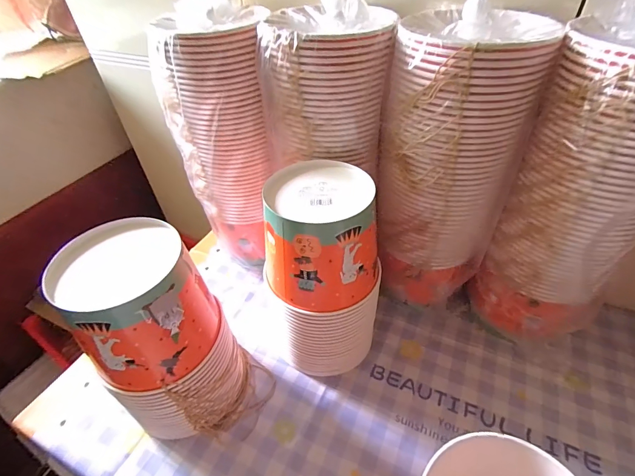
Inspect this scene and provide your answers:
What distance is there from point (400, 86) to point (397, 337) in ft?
1.299

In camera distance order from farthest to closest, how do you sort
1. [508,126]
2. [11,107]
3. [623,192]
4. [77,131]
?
1. [77,131]
2. [11,107]
3. [508,126]
4. [623,192]

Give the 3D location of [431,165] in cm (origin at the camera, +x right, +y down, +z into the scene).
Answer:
(13.5, -8.6, 41.2)

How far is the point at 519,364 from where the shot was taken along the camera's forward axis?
21.69 inches

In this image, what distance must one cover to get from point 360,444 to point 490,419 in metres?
0.188

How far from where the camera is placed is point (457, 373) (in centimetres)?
54.2

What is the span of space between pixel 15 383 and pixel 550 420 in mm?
1176

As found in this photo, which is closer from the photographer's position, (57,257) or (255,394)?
(57,257)

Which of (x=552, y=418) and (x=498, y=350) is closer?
(x=552, y=418)

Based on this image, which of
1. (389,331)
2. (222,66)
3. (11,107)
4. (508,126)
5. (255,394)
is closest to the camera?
(508,126)

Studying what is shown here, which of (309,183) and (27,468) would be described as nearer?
(309,183)

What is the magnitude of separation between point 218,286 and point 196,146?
0.283m

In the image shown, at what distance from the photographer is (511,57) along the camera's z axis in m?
0.332

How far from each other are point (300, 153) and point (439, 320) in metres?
0.383

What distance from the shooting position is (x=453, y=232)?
1.563 ft

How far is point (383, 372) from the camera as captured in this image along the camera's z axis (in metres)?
0.547

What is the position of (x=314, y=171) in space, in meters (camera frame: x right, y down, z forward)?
(-0.004, -0.087, 0.456)

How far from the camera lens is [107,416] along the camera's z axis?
0.503 m

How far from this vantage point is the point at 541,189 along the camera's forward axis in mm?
400

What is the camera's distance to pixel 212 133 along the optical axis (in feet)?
1.658

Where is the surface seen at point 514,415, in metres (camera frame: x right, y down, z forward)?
(0.282, 0.254, 0.497)

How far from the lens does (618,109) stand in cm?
30.8

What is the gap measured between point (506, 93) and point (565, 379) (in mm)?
443
